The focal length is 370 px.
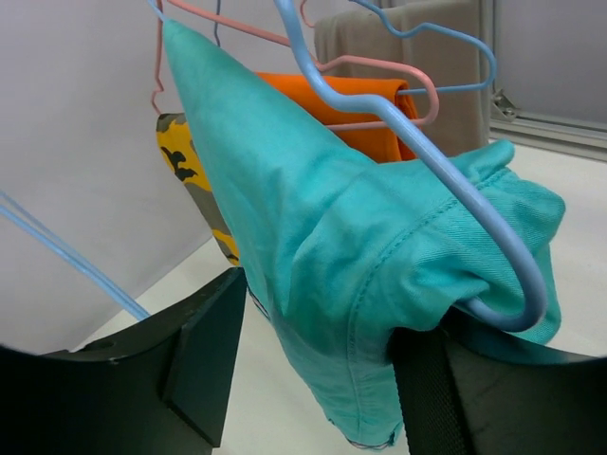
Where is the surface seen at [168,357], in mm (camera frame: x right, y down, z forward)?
(-28, 26, 74)

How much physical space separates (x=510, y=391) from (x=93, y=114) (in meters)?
0.648

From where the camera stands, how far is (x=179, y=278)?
69.5 centimetres

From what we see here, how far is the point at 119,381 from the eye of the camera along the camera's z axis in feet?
0.185

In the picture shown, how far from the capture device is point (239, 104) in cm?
14.1

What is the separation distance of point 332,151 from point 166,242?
659 millimetres

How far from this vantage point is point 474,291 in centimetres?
8.4

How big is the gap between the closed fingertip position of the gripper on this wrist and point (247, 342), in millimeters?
430

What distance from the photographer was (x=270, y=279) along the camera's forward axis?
0.121m

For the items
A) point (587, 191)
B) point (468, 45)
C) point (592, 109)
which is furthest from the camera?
point (592, 109)

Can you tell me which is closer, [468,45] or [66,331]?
[468,45]

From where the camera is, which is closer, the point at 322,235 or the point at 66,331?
the point at 322,235

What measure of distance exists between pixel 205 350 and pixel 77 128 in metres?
0.586

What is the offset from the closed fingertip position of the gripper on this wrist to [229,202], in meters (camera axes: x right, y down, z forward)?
(-0.031, -0.029, -0.007)

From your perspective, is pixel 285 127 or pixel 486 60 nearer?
pixel 285 127

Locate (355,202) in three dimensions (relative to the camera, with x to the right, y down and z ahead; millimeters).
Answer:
(13, -7, 101)

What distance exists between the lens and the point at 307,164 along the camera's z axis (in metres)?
0.116

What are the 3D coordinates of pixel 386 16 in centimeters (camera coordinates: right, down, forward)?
(8.7, -23.6, 40.9)

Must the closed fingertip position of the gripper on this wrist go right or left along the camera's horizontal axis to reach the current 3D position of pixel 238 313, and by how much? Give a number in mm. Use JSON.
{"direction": "left", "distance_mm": 27}

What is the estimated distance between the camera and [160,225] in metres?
0.692

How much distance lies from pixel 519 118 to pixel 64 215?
77.6cm

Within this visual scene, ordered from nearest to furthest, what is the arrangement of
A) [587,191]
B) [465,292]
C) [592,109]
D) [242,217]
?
[465,292]
[242,217]
[587,191]
[592,109]

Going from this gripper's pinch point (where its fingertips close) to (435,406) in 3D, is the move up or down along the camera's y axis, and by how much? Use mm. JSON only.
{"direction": "down", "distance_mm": 20}

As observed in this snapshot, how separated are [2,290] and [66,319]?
0.114 metres

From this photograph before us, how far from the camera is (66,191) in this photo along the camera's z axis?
57.6 centimetres

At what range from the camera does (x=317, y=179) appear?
0.369 feet

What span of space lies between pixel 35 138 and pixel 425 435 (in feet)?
2.067
